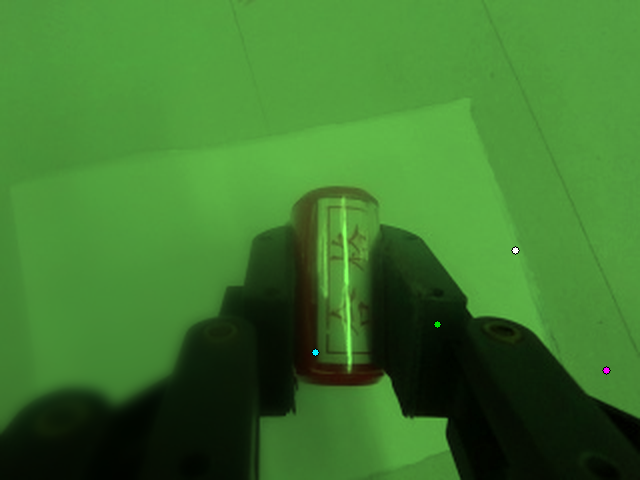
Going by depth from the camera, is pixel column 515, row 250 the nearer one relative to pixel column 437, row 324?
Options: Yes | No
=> No
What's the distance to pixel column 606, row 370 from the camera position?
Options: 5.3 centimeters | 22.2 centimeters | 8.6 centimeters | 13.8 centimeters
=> 13.8 centimeters
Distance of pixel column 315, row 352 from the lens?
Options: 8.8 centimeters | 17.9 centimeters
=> 8.8 centimeters
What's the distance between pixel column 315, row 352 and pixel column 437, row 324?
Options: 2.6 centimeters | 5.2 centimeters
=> 2.6 centimeters
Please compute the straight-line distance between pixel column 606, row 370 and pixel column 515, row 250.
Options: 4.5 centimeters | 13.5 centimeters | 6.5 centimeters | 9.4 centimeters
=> 4.5 centimeters
